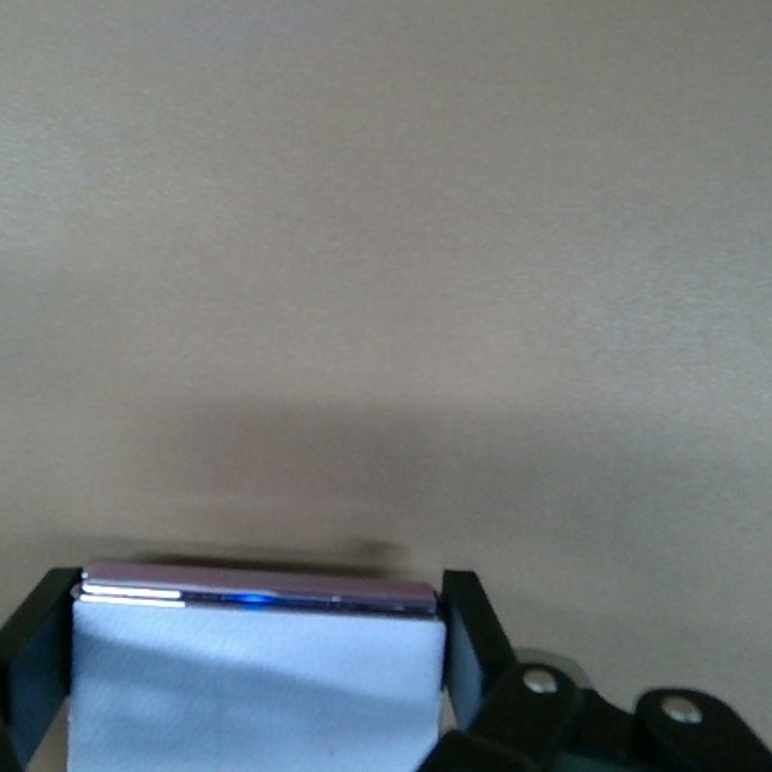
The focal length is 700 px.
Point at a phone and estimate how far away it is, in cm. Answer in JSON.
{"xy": [205, 668], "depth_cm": 13.3}
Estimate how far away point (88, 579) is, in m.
0.14
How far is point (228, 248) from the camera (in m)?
0.16
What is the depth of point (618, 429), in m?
0.17
